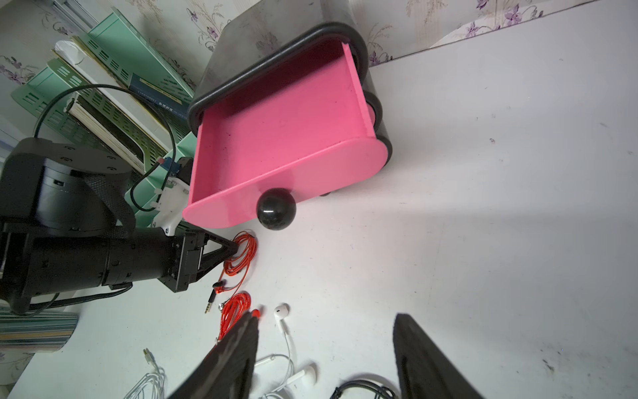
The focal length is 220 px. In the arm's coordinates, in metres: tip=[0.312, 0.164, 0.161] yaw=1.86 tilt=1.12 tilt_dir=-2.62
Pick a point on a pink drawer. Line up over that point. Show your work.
Pink drawer: pixel (276, 120)
Spot straight below the gripper: (391, 347)
Gap right in the picture ≈ -0.066 m
Gap up in the picture ≈ 0.189 m
Picture right, in the arm's axes = (cos(yaw), sin(yaw)) = (cos(1.86), sin(1.86)) = (-0.285, 0.958)
Picture up, in the arm's axes = (-sin(yaw), cos(yaw)) = (-0.958, -0.285)
Move = gap right × picture right + gap up × picture up = -0.066 × (-0.285, 0.958) + 0.189 × (-0.958, -0.285) = (-0.162, -0.117) m
Goal = tip + move = (0.312, 0.164) + (-0.162, -0.117) = (0.150, 0.047) m
Length of the move = √((-0.162)² + (-0.117)²) = 0.200 m
Lined up before moving (within 0.02 m)? 0.200 ≥ 0.02, so no
